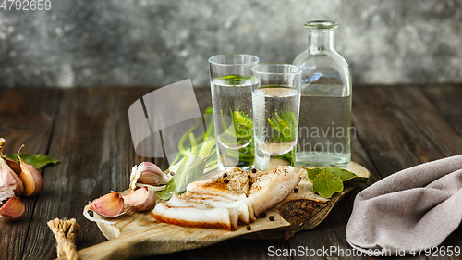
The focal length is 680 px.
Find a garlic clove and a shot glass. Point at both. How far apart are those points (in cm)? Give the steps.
Garlic clove: pixel (30, 178), depth ≈ 60.9 cm
Shot glass: pixel (233, 109), depth ≈ 59.7 cm
Difference in the image plane ≈ 19.3 cm
Depth difference = 60.9 − 59.7 = 1.2 cm
Total distance = √(difference in the image plane² + depth difference²) = √(19.3² + 1.2²) = 19.3 cm
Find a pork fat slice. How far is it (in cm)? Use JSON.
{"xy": [227, 198], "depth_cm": 54.0}
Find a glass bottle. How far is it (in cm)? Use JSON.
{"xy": [323, 100], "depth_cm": 63.5}
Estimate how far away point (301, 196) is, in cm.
57.1
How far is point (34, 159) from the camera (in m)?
0.694
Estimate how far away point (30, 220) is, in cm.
58.0
